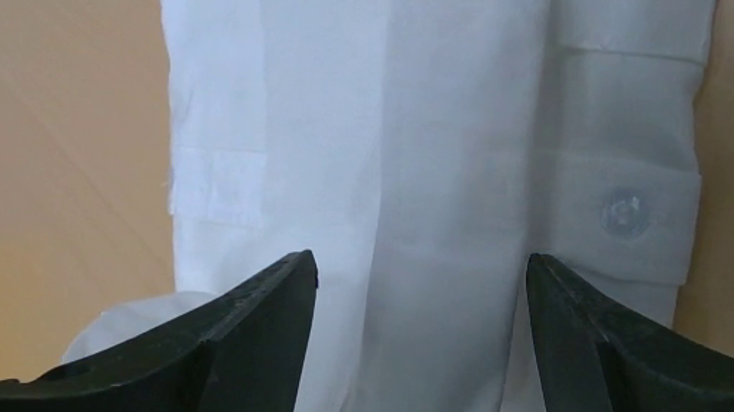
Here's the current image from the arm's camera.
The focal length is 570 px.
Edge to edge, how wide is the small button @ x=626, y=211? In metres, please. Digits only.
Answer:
0.012
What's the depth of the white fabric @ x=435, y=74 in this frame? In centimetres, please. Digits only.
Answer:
13.8
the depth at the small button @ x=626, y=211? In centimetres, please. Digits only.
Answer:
14.4
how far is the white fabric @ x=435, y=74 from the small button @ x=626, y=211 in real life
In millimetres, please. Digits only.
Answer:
59
